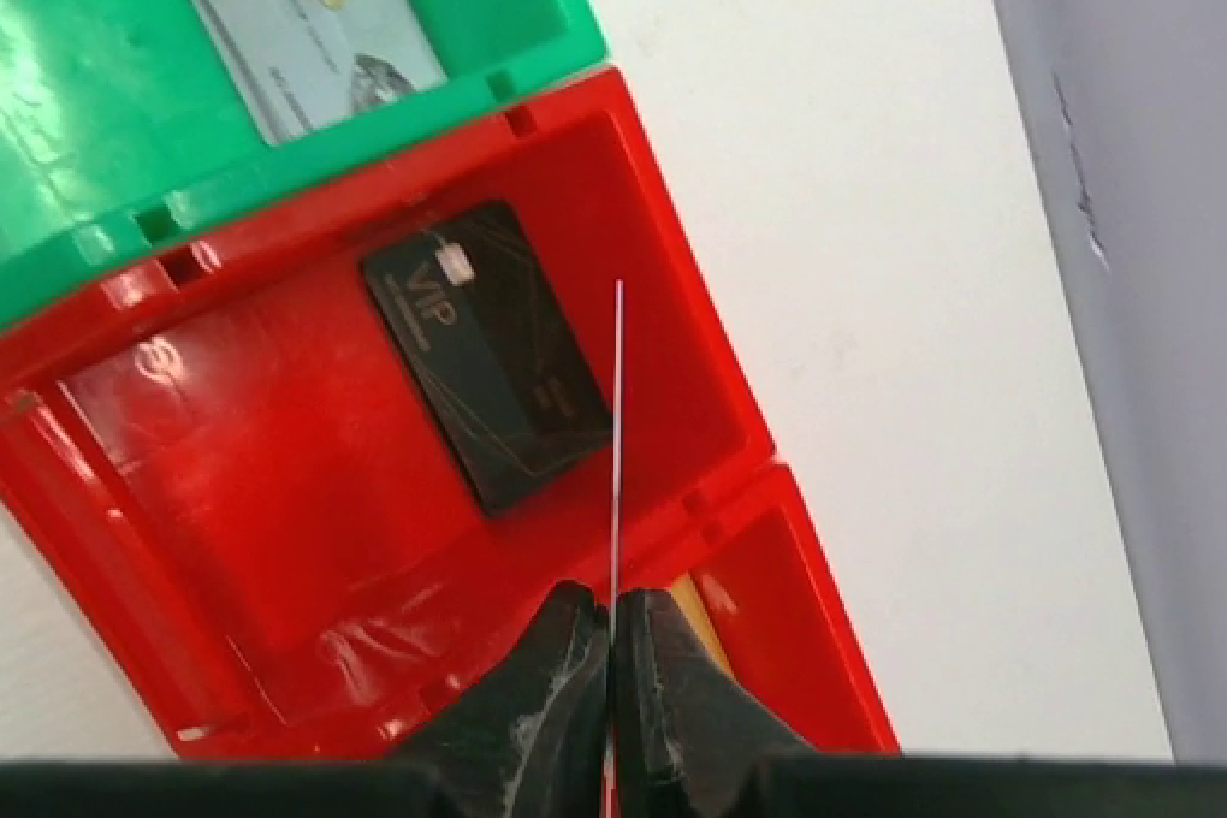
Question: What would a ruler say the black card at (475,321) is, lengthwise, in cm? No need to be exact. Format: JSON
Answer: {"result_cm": 9}

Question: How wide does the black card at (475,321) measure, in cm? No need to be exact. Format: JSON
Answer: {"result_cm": 5}

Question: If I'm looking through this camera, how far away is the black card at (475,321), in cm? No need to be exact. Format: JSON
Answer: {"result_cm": 30}

